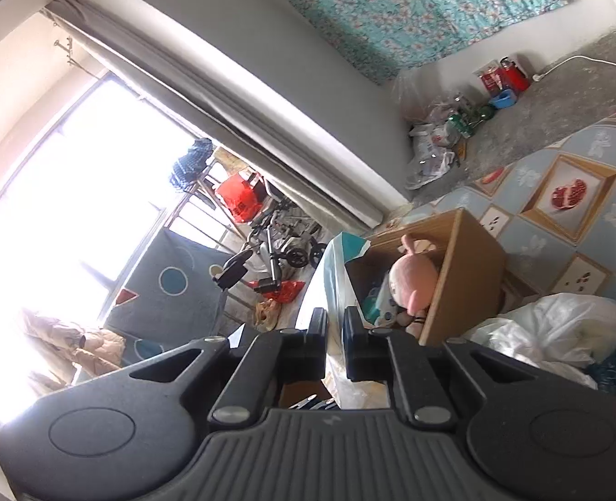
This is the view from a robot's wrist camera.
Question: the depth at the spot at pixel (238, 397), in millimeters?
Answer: It's about 64 mm away.

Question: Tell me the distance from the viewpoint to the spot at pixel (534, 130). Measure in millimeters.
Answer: Estimated at 1172 mm.

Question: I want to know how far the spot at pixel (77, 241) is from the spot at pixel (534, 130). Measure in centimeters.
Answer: Roughly 321.1 cm in a straight line.

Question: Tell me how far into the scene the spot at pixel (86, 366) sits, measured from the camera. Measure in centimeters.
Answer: 157.5 cm.

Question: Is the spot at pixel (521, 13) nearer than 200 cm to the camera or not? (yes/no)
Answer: yes

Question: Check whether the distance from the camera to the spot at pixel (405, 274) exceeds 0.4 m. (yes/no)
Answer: yes

